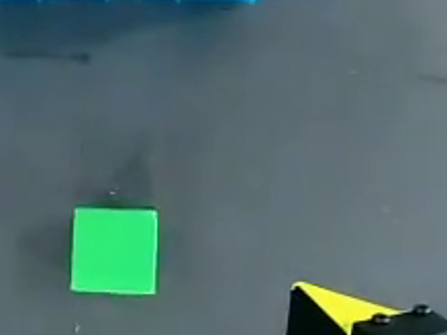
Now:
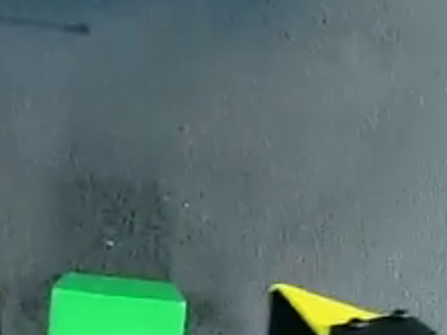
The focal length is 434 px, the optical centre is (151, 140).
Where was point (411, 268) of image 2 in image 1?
[332, 201]
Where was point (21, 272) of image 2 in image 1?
[54, 218]
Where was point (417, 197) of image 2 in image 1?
[331, 149]
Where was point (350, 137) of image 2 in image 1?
[272, 111]
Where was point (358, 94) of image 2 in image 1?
[277, 82]
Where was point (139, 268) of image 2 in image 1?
[132, 208]
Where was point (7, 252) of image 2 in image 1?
[44, 205]
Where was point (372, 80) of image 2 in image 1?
[288, 71]
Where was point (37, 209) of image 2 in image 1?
[63, 175]
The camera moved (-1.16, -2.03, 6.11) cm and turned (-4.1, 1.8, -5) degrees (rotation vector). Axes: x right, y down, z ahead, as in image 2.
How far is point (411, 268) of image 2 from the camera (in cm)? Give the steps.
Same point in image 1: (332, 201)
Lens distortion: too large to triangulate
Depth ≈ 11.2 cm
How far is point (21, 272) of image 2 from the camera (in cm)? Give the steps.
Same point in image 1: (54, 218)
Lens distortion: too large to triangulate
Depth ≈ 11.0 cm
